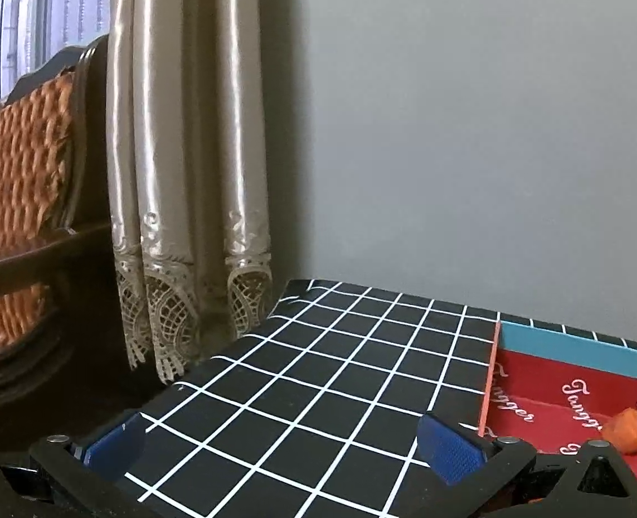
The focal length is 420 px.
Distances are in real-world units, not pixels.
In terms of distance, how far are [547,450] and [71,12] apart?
1.592 metres

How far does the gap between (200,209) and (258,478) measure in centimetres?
39.7

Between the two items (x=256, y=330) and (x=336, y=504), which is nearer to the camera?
(x=336, y=504)

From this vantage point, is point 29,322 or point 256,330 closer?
point 256,330

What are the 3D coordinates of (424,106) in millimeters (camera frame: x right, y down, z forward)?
(127, -183, 463)

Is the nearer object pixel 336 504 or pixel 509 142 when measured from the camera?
pixel 336 504

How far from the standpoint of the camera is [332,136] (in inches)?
20.73

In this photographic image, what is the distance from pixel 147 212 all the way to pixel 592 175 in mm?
520

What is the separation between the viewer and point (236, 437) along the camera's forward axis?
23.3 cm

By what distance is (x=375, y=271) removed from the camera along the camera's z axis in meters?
0.543

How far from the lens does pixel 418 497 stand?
18.9 centimetres

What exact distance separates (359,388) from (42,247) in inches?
17.38

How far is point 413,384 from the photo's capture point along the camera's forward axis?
0.295 metres

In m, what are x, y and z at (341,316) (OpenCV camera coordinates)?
(0.024, 0.057, 0.413)

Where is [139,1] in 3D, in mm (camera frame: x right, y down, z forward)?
(-209, -329, 409)

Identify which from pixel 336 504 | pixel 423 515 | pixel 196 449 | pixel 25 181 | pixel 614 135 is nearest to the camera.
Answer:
pixel 423 515

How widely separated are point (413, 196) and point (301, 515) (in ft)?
1.306

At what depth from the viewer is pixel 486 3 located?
1.287 ft

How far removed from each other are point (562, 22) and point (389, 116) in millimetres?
252

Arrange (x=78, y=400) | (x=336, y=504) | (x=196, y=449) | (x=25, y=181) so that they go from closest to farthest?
1. (x=336, y=504)
2. (x=196, y=449)
3. (x=78, y=400)
4. (x=25, y=181)

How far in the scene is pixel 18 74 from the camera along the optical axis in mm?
1295

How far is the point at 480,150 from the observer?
1.459ft

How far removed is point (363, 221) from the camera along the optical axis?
1.752 ft
